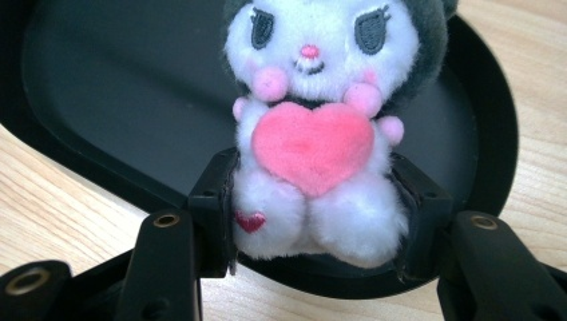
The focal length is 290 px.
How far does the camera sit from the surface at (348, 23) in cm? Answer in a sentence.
The surface at (348, 23) sits about 6.5 cm away.
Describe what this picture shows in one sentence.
A black two-fingered gripper is around a white plush character with a dark hood and a pink heart on its front, over a black tray on a light wood-grain surface.
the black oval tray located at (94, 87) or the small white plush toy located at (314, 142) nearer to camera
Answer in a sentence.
I'd say the small white plush toy.
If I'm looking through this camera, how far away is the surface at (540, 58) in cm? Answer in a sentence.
Its depth is about 16.1 cm.
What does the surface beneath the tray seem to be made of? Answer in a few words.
Light wood or wood-look laminate
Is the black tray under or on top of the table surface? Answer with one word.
On
